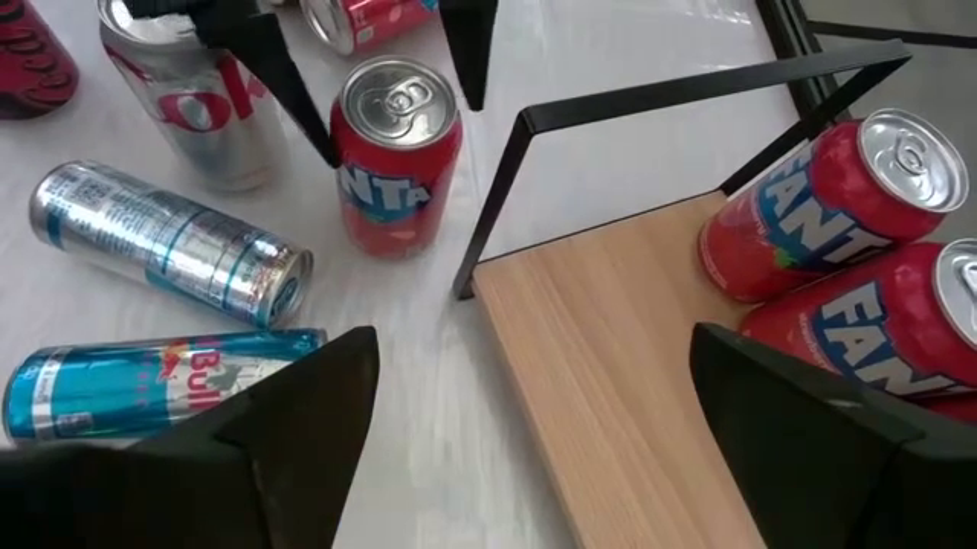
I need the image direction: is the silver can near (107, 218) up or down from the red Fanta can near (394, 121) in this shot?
down
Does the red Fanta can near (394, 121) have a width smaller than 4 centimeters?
No
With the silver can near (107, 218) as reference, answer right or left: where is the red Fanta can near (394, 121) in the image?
right
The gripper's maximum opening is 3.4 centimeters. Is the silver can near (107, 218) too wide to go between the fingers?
Yes
